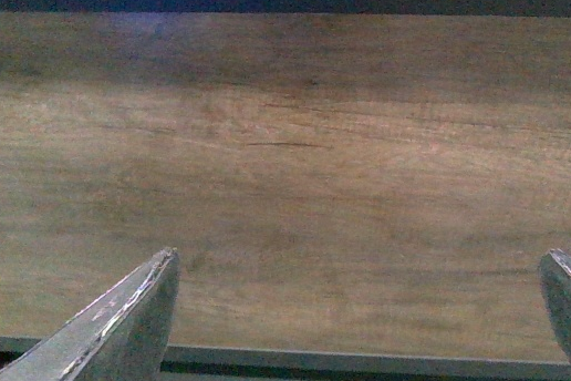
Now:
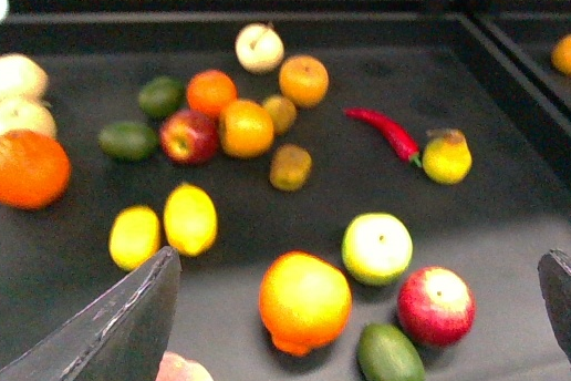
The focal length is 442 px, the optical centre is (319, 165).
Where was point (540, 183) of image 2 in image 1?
out of view
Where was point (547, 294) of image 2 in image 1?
on the gripper
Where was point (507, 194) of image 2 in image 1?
out of view
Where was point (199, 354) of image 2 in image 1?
out of view
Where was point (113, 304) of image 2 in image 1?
on the gripper
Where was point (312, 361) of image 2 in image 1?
out of view
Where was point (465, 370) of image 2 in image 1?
out of view
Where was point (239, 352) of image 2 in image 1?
out of view
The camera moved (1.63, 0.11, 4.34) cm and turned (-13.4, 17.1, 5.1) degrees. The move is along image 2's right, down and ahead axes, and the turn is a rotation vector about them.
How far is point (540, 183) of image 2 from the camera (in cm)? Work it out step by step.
Same point in image 1: out of view, so can't triangulate
Depth ≈ 71.6 cm
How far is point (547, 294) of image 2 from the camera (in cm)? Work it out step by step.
Same point in image 1: it moves with the camera, so can't triangulate
Depth ≈ 9.7 cm
